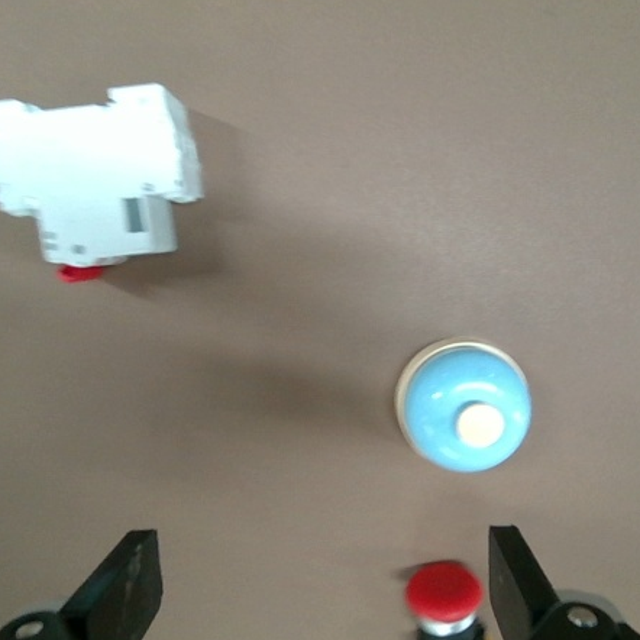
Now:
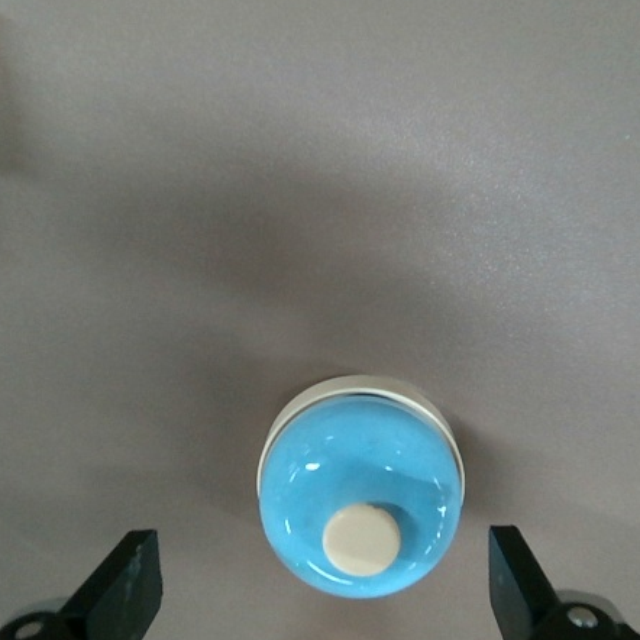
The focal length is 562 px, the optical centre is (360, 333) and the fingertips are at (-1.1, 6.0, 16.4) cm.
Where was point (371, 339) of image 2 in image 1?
[464, 314]
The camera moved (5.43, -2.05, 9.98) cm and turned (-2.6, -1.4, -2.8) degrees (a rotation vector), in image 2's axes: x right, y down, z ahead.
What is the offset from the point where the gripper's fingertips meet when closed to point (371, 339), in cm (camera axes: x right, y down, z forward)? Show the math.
Same point in image 1: (464, 314)
Lens distortion: small
Without the rotation = (464, 314) rotated by (2.6, 1.4, 2.8) degrees = (480, 294)
Disparity in x = 480 − 371 = 109 px
Pixels from centre = 480 − 360 = 120 px
Depth = (focal length × move right − pixels from centre × move ahead) / disparity = (562 × 5.43 − 120 × 9.98) / 109 = (3051.66 − 1197.6) / 109 = 1854.06 / 109 = 17.0 cm
Right of the camera = (x − centre x) × depth / focal length = (371 − 360) × 17.0 / 562 = 0.3 cm
Down from the camera = (y − centre y) × depth / focal length = (339 − 333) × 17.0 / 562 = 0.2 cm
From the fingertips = (right, down, depth) − fingertips = (0.3, 0.2, 17.0) − (-1.1, 6.0, 16.4) = (1.4, -5.8, 0.6) cm
Would the fingertips close on that exact spot? no
